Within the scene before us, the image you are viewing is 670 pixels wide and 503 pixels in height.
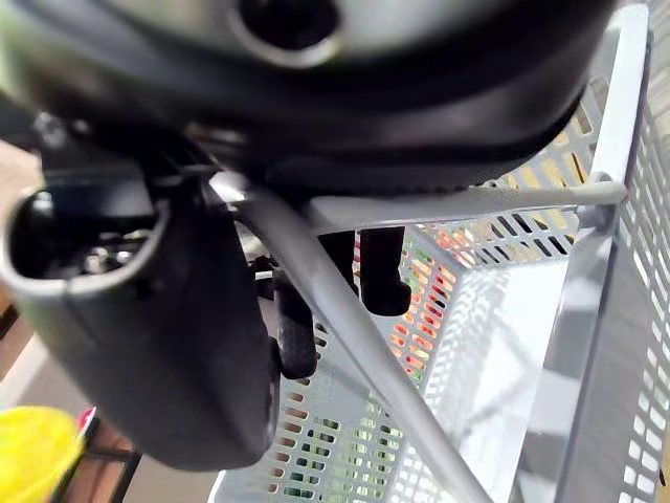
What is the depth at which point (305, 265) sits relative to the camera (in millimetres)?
65

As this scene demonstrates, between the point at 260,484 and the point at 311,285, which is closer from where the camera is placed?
the point at 311,285

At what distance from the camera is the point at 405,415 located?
78 mm

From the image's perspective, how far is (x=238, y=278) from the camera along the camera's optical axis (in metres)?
0.062

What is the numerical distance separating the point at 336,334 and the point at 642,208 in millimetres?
173

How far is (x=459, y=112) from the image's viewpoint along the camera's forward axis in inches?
1.90

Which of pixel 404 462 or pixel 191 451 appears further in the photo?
pixel 404 462

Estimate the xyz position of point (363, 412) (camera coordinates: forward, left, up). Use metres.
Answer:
(0.306, -0.022, -0.151)

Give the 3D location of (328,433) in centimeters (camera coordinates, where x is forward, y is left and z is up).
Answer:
(26.7, 1.1, -15.0)

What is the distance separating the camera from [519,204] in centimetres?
9.4

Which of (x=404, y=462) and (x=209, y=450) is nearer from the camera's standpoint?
(x=209, y=450)

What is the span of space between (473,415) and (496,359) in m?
0.053

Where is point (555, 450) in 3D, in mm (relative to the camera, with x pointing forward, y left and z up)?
(103, -71, -64)

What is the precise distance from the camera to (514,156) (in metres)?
0.061

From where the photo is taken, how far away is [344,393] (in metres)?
0.296

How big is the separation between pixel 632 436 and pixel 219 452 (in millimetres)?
187

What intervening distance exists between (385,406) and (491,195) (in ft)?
0.203

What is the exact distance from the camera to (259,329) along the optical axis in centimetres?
7.5

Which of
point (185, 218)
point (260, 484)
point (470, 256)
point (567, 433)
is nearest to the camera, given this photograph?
point (185, 218)

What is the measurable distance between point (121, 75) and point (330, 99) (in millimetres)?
25

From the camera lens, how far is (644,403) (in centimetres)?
15.6

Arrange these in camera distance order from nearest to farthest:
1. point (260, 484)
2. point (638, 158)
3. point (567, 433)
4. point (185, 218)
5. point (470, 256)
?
point (185, 218) → point (567, 433) → point (638, 158) → point (260, 484) → point (470, 256)

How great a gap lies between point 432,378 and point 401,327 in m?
0.061
